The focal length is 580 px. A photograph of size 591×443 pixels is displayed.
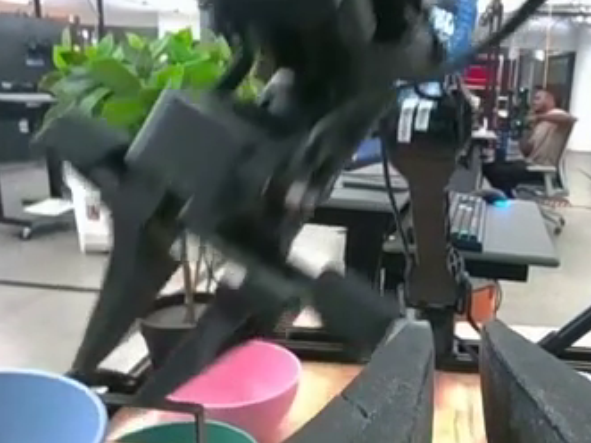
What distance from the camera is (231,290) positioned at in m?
0.269

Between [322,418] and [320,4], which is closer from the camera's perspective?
[322,418]

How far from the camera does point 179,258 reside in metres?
0.306

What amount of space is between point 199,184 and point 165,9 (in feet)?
18.557

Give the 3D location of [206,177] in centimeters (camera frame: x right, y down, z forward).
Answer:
(-3.3, -1.7, 23.4)

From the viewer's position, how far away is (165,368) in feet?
0.886

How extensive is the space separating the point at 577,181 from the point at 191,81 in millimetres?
5136

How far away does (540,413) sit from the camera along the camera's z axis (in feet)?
0.217

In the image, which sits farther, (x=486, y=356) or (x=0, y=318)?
(x=0, y=318)

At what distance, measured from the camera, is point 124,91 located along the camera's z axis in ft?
1.994

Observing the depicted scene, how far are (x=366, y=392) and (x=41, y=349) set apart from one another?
9.934 feet

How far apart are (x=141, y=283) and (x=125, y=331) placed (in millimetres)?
25

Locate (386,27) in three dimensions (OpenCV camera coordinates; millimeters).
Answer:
(45, -94, 283)

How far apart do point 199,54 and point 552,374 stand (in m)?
0.621

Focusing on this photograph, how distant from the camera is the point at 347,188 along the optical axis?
1337mm

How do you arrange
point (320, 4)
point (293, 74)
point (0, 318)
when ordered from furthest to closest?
point (0, 318) > point (293, 74) > point (320, 4)

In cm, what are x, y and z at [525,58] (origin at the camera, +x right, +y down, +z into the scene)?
(204.7, -146.5, 493.1)

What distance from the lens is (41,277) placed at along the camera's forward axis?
377.5 cm

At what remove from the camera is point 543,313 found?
284.0cm

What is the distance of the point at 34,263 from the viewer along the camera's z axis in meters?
4.040

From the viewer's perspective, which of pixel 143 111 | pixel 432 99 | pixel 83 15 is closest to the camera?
pixel 432 99

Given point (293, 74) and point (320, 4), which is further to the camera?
point (293, 74)

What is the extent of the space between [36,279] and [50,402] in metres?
3.697
